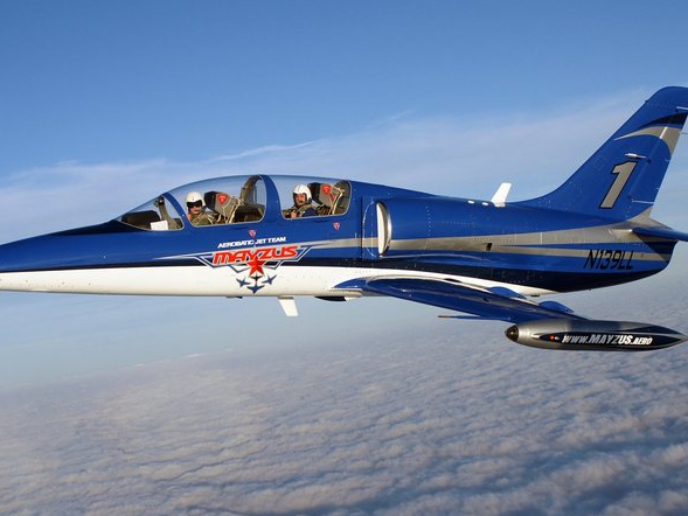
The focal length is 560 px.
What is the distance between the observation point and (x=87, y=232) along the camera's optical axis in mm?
10224

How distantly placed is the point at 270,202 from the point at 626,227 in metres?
9.65

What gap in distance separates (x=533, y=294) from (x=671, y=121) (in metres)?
6.91

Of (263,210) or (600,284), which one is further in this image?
(600,284)

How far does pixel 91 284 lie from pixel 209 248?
214 cm

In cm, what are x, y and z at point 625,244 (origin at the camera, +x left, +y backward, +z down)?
(-728, -1439, -35)

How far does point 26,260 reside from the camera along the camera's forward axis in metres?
9.49

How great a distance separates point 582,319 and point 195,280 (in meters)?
6.76

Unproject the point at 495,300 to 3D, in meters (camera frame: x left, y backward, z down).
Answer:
(-2.90, -10.64, 0.81)

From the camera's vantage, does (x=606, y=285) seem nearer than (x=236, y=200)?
No

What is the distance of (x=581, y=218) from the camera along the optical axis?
557 inches

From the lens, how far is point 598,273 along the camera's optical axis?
46.1 ft

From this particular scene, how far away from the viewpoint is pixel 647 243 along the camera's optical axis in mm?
14541

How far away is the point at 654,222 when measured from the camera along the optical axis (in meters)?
15.2

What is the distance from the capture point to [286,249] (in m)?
10.8

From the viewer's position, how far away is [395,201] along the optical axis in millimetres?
11669

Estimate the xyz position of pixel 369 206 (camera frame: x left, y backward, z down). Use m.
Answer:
(-0.53, -11.57, -1.07)

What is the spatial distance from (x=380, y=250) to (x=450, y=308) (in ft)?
7.63

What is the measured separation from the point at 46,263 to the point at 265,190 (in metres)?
4.02

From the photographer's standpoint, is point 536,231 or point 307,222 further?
point 536,231

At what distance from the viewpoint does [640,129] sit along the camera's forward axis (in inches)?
614
